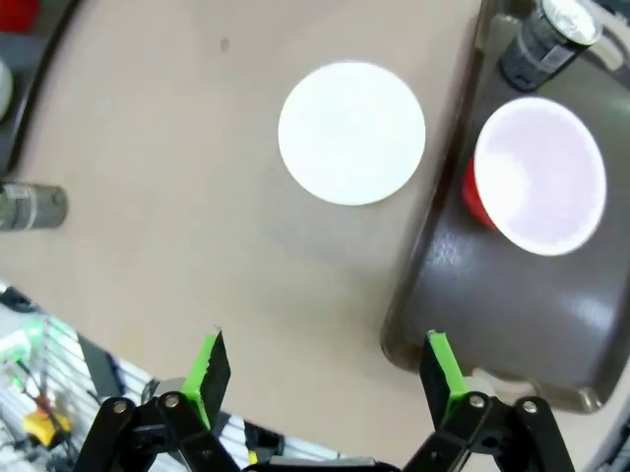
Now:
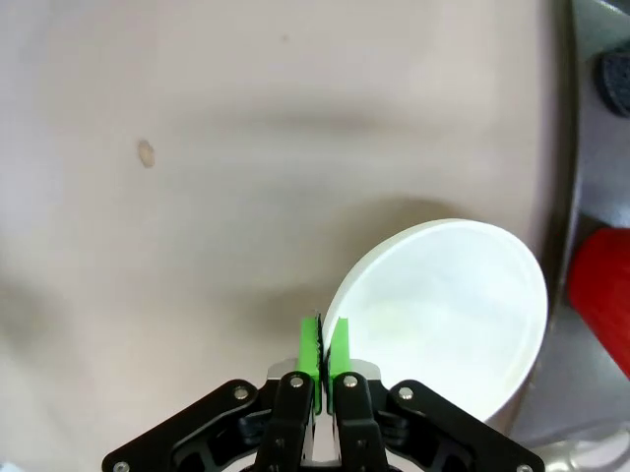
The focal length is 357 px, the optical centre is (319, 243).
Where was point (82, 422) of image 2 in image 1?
[89, 216]
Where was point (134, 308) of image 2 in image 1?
[177, 128]
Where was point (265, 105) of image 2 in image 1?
[295, 38]
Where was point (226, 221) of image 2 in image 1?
[254, 88]
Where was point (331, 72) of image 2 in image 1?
[334, 30]
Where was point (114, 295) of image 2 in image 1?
[169, 118]
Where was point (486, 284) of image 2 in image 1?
[383, 132]
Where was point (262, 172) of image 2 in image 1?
[282, 68]
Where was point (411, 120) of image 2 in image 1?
[370, 61]
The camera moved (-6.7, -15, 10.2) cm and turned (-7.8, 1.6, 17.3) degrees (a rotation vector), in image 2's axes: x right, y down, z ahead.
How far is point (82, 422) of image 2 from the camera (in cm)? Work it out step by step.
Match in image 1: (89, 216)
Lens distortion: too large to triangulate
Depth ≈ 23.0 cm
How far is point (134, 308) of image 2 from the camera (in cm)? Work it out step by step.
Match in image 1: (177, 128)
Lens distortion: too large to triangulate
Depth ≈ 20.3 cm
